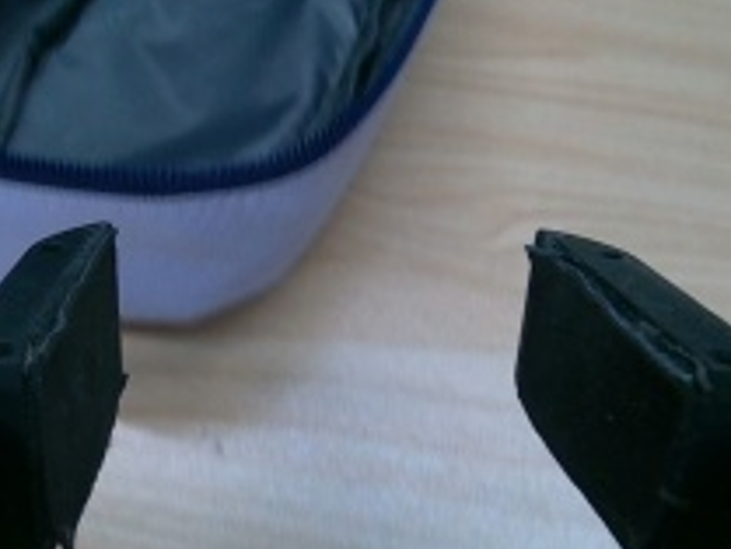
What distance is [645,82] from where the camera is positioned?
23.5 cm

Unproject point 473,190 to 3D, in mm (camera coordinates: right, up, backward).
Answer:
(27, 22, -202)

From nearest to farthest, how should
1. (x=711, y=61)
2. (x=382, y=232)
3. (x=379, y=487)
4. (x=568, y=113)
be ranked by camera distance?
(x=379, y=487) < (x=382, y=232) < (x=568, y=113) < (x=711, y=61)

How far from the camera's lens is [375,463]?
155 mm

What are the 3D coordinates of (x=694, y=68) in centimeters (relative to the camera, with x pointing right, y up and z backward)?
(9.7, 6.2, -24.1)

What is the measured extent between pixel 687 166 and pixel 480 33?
0.072 meters

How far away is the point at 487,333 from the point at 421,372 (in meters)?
0.019

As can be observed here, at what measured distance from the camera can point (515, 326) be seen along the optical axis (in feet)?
0.587

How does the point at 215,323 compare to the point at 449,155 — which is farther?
the point at 449,155

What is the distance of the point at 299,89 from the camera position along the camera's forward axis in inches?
8.09

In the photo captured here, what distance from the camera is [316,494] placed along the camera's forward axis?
0.150 m

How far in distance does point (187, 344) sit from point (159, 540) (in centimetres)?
4.3

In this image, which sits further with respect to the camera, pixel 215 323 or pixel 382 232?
pixel 382 232

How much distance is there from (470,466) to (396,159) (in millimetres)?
86

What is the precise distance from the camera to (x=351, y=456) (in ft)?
0.511

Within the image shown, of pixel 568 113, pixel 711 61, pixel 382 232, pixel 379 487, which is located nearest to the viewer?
pixel 379 487

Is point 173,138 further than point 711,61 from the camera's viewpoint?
No

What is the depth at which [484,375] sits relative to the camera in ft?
0.559

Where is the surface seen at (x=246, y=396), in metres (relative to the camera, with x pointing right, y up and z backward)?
(-0.026, -0.026, -0.160)

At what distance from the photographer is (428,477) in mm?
155

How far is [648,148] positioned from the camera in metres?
0.218

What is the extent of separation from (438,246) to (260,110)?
2.33 inches

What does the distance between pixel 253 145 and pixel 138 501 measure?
3.65 inches
